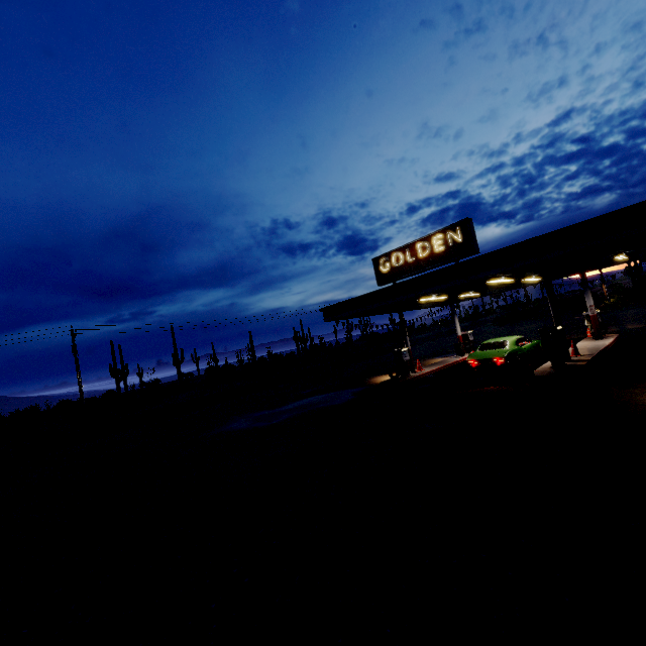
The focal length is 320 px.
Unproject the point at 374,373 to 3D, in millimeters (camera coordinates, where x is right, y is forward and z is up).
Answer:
(3571, 22188, -3501)

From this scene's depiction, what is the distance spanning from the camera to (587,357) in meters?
13.1

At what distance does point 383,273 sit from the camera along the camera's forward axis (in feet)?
56.6

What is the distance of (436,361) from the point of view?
76.1 ft

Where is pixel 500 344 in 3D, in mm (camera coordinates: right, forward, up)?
(7841, 14297, -961)

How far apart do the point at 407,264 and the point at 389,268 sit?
3.67ft

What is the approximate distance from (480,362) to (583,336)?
1274 cm

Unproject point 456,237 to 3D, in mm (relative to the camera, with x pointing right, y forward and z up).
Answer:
(5826, 14070, 3715)

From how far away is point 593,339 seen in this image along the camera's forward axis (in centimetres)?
1775

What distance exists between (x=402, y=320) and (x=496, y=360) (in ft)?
19.8

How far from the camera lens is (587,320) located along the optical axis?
17.8m

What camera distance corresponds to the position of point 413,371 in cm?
1841

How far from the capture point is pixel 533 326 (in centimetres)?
3347

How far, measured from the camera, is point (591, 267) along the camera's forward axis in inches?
763

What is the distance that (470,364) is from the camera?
14.2 metres
